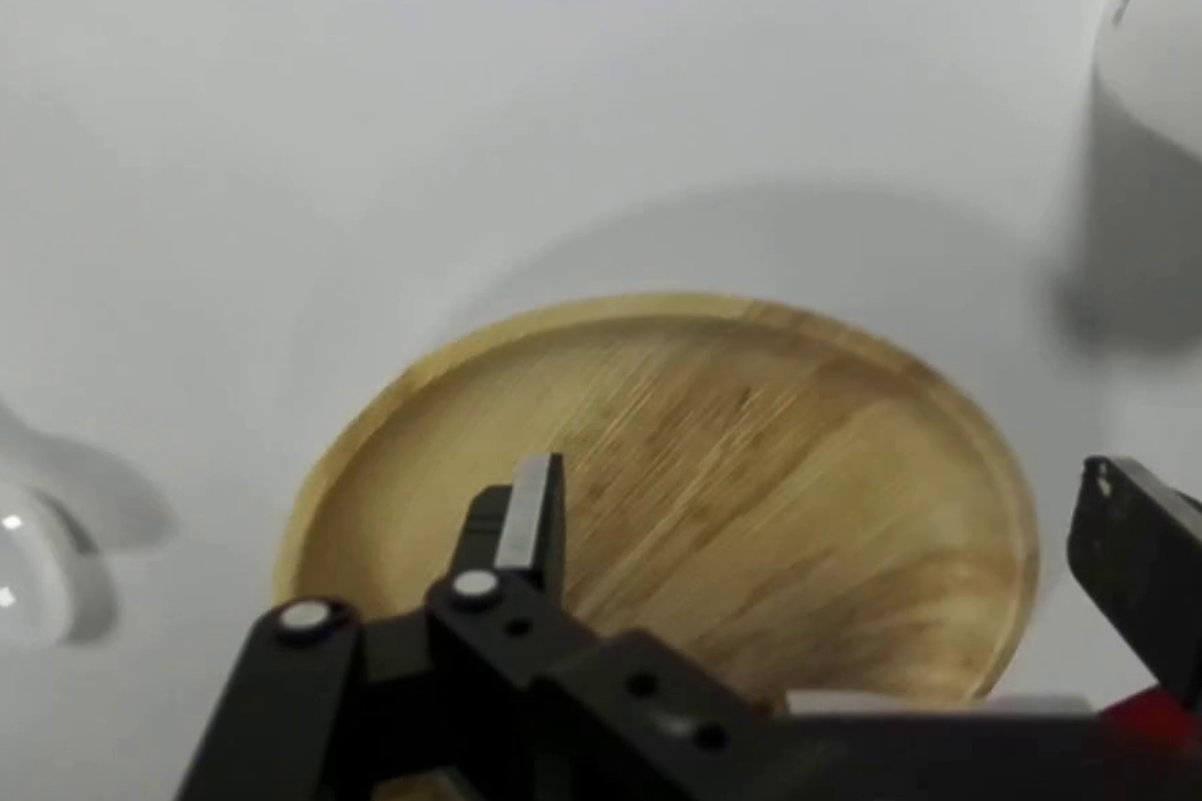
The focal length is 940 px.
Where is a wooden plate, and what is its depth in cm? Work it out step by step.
Location: (798, 503)
Opposite edges: (358, 417), (1035, 557)
Apparent span = sqrt((1035 - 358)**2 + (557 - 417)**2) = 691 px
Actual span ~ 23.2 cm
Distance = focal length * actual span / apparent span = 940 * 23.2 / 691 = 31.6 cm
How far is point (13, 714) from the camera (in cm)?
32.9
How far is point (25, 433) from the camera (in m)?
0.281
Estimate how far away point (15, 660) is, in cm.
31.8
